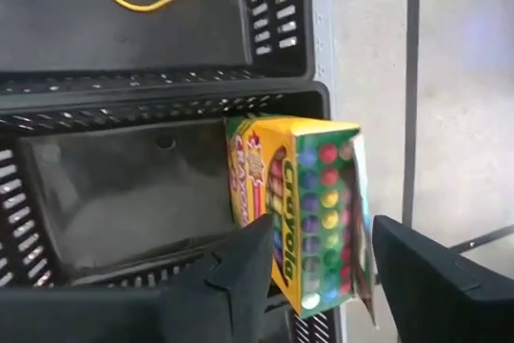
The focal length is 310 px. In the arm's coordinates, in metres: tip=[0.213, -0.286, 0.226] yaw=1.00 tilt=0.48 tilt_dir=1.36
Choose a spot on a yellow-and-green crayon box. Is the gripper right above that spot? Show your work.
Yellow-and-green crayon box: at (304, 199)
Going straight down, the gripper lands at: (324, 222)
Error right in the picture ≈ -0.007 m
Error up in the picture ≈ 0.010 m
Picture right, in the arm's axes = (cos(yaw), sin(yaw)) = (cos(1.00), sin(1.00)) = (0.540, 0.841)
Picture up, in the arm's axes = (-sin(yaw), cos(yaw)) = (-0.841, 0.540)
Move = error right × picture right + error up × picture up = -0.007 × (0.540, 0.841) + 0.010 × (-0.841, 0.540) = (-0.012, 0.000) m
Target = tip + move = (0.213, -0.286) + (-0.012, 0.000) = (0.201, -0.286) m
Distance to move = √((-0.012)² + 0.000²) = 0.012 m
Lined up (within 0.02 m)? 0.012 < 0.02, so yes
